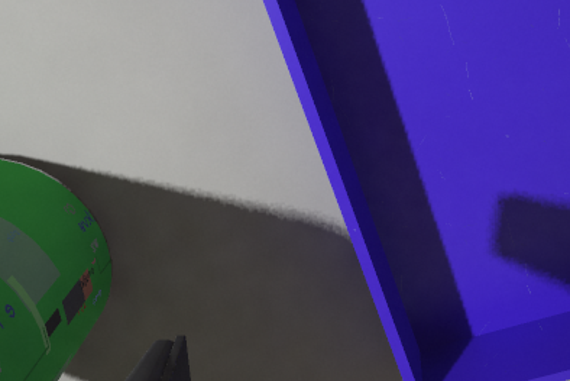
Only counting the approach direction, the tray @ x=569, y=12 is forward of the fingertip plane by 3.4 inches.
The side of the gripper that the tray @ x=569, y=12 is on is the right.
